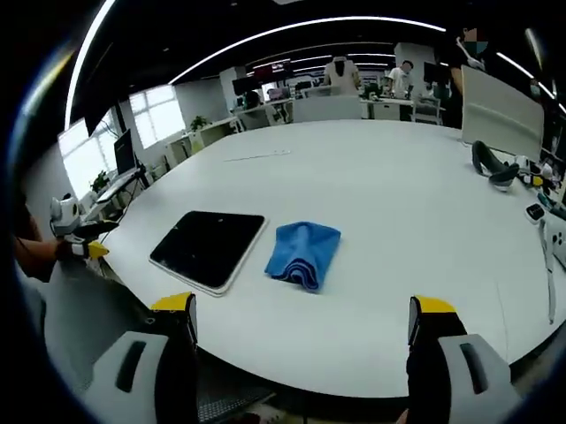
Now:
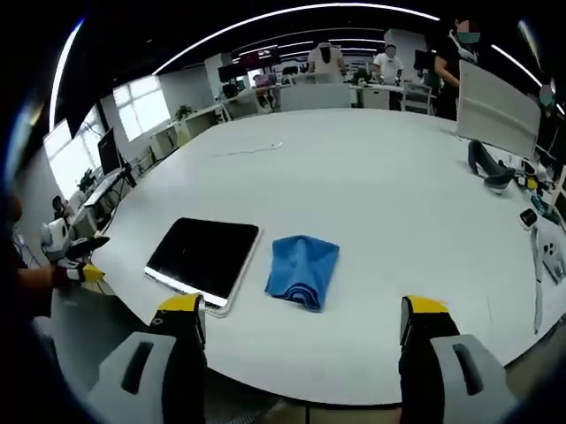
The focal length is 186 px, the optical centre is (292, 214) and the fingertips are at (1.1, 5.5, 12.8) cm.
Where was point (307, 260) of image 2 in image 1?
[308, 244]
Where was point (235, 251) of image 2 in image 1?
[239, 239]
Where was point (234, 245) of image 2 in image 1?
[239, 233]
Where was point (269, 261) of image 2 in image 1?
[271, 246]
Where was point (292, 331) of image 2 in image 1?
[289, 312]
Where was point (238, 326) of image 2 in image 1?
[236, 306]
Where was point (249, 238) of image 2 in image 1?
[255, 227]
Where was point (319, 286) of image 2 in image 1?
[319, 267]
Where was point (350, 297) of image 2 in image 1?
[352, 281]
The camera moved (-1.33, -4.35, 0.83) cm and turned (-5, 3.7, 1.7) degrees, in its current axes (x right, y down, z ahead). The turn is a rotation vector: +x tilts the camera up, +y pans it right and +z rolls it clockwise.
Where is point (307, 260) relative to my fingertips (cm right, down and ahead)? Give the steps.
Same point in image 1: (308, 244)
Lens distortion: small
Without the rotation = (308, 244) rotated by (5, -3.7, -1.7) degrees = (296, 227)
Parallax in y = 227 − 260 = -33 px
Pixels from centre = 227 − 214 = 13 px
Depth = (focal length × move down − pixels from centre × move ahead) / parallax = (186 × (-4.35) − 13 × 0.83) / (-33) = (-809.1 − 10.79) / (-33) = -819.89 / (-33) = 24.8 cm
Right of the camera ≈ 2.0 cm
Down from the camera ≈ 6.3 cm
From the fingertips = (right, down, depth) − fingertips = (2.0, 6.3, 24.8) − (1.1, 5.5, 12.8) = (0.9, 0.8, 12.0) cm
Between the fingers? no
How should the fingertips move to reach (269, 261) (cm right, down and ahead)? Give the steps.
Same point in image 1: (271, 246)
Lens distortion: small
Without the rotation = (271, 246) rotated by (5, -3.7, -1.7) degrees = (260, 230)
Parallax in y = 230 − 261 = -31 px
Pixels from centre = 230 − 214 = 16 px
Depth = (focal length × move down − pixels from centre × move ahead) / parallax = (186 × (-4.35) − 16 × 0.83) / (-31) = (-809.1 − 13.28) / (-31) = -822.38 / (-31) = 26.5 cm
Right of the camera ≈ -3.4 cm
Down from the camera ≈ 6.9 cm
From the fingertips = (right, down, depth) − fingertips = (-3.4, 6.9, 26.5) − (1.1, 5.5, 12.8) = (-4.5, 1.4, 13.7) cm
Between the fingers? no
